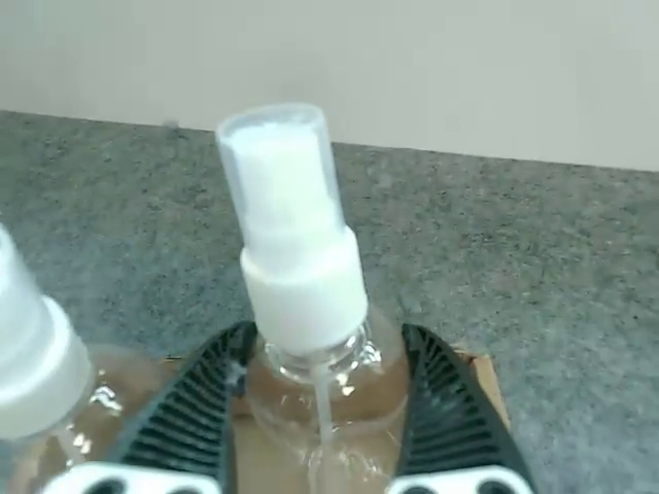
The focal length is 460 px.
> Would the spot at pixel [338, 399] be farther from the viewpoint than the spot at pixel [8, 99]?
No
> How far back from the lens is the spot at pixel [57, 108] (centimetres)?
35.1 cm
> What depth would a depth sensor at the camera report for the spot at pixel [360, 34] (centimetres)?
25.7 cm
